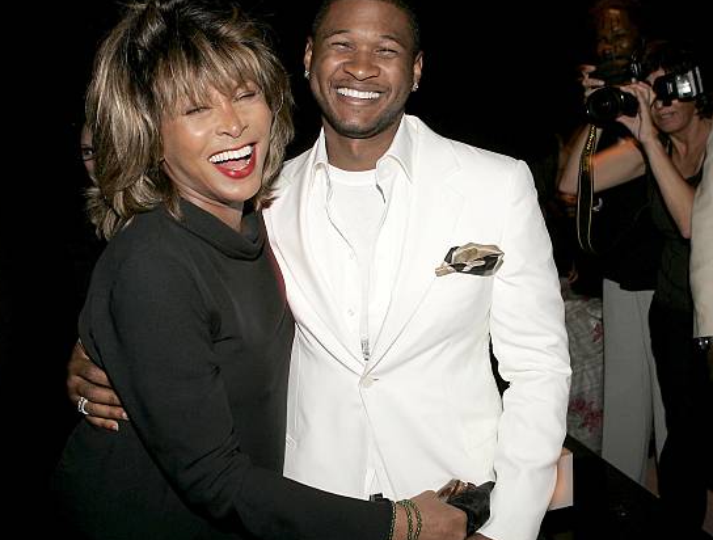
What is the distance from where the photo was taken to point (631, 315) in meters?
2.94

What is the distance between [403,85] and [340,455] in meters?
0.89

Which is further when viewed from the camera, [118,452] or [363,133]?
[363,133]

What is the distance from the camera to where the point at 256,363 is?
4.70 feet

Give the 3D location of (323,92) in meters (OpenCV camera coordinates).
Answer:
(-0.08, -0.45, 1.76)

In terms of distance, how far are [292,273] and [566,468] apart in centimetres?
81

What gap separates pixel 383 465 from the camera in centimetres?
163

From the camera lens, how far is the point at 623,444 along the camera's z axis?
3.01 metres

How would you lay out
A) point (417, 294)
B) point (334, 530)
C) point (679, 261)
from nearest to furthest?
point (334, 530)
point (417, 294)
point (679, 261)

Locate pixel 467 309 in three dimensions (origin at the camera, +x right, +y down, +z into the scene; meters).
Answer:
(0.25, 0.09, 1.56)

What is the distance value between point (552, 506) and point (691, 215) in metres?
1.32

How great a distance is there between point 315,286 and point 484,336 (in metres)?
0.41

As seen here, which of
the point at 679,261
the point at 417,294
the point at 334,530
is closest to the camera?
the point at 334,530

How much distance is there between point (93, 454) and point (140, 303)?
17.3 inches

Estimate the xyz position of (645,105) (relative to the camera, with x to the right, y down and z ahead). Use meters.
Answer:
(1.12, -0.64, 2.70)

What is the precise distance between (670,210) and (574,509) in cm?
115

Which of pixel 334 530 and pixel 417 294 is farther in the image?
pixel 417 294

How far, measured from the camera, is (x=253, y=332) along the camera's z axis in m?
1.42

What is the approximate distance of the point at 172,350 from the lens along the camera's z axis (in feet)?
4.04

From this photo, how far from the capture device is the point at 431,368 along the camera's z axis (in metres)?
1.57

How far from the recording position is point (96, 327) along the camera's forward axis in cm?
130

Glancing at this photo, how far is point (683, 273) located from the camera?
2628 mm

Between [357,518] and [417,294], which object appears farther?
[417,294]
